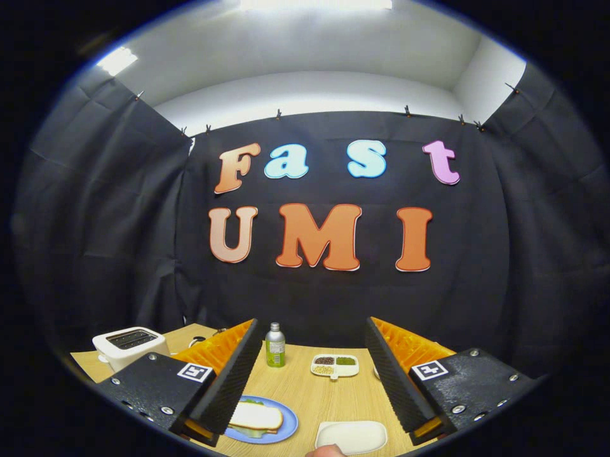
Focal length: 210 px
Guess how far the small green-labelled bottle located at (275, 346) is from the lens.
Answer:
The camera is 0.548 m from the small green-labelled bottle located at (275, 346).
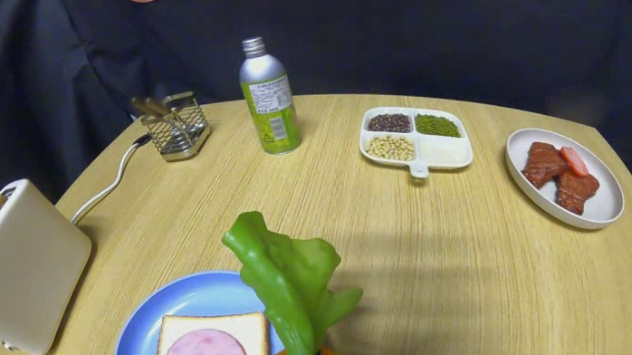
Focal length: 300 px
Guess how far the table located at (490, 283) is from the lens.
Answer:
The camera is 0.237 m from the table located at (490, 283).
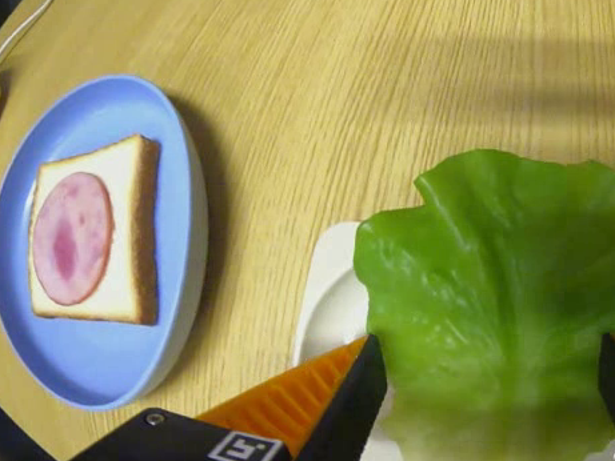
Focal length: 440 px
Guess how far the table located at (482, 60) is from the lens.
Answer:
The camera is 0.190 m from the table located at (482, 60).
